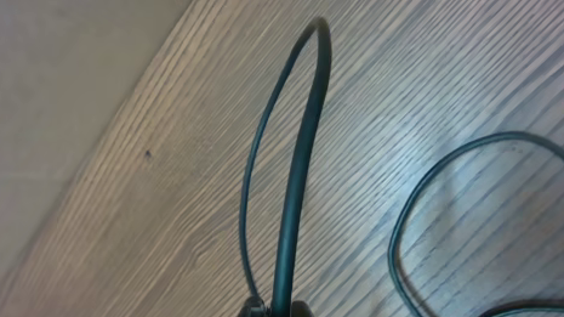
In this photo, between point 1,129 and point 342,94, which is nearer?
point 342,94

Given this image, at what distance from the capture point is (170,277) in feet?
1.19

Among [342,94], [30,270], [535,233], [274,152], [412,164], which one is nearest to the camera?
[535,233]

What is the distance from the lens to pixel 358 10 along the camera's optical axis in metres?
0.29

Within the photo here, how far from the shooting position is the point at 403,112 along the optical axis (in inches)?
10.72

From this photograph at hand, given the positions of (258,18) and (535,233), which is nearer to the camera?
(535,233)

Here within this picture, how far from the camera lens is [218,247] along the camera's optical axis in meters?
0.34

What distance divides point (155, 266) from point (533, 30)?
0.35 meters

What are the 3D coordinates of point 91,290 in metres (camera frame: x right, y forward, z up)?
(-0.202, 0.411, -0.140)

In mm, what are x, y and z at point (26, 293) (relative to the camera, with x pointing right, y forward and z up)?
(-306, 464, -161)

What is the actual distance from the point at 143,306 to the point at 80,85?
8.47 inches

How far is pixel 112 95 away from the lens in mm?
389

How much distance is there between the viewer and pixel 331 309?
288mm

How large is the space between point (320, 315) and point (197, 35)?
0.26m

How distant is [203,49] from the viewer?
14.08 inches

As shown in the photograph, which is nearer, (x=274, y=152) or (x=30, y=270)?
(x=274, y=152)

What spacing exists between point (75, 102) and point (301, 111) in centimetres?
21.6

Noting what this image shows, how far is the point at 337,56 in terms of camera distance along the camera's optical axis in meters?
0.30

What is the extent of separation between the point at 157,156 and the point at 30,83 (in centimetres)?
11.7

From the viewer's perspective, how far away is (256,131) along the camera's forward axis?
327mm

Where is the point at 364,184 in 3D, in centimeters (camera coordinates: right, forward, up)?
(6.0, 28.2, -1.8)

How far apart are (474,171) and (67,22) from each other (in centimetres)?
31.9

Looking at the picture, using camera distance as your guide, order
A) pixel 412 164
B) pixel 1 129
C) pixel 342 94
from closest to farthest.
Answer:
pixel 412 164 < pixel 342 94 < pixel 1 129
